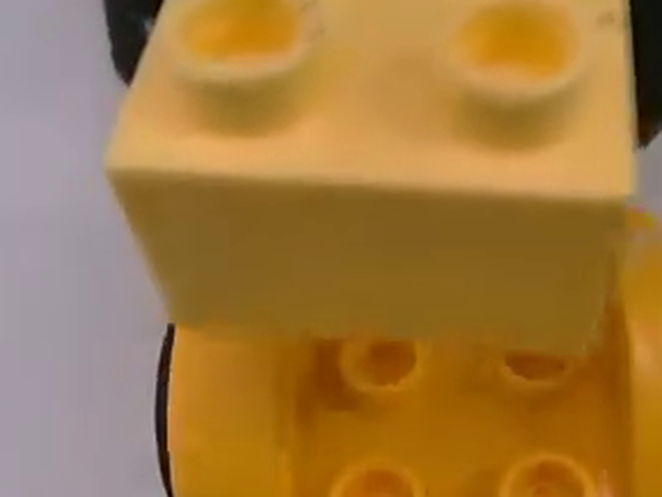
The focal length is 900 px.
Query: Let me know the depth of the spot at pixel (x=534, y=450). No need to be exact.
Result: about 3 in
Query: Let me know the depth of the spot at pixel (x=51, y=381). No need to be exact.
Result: about 5 in
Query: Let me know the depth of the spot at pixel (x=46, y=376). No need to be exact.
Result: about 5 in
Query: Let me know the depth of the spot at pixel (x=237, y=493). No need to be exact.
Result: about 3 in
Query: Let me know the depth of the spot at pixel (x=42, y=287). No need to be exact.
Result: about 6 in
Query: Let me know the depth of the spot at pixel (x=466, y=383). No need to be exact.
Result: about 4 in
